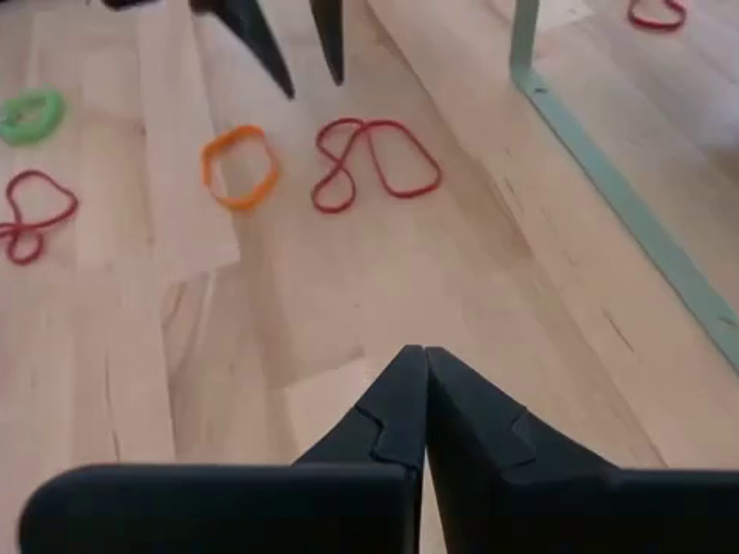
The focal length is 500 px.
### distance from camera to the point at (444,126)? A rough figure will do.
Maybe 0.30 m.

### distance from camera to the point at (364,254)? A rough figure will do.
Maybe 0.26 m.

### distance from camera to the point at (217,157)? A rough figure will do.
Maybe 0.32 m.

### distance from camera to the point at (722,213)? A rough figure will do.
Maybe 0.24 m.

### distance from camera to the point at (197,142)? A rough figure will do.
Maybe 0.33 m.

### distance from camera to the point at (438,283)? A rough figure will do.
Maybe 0.24 m.

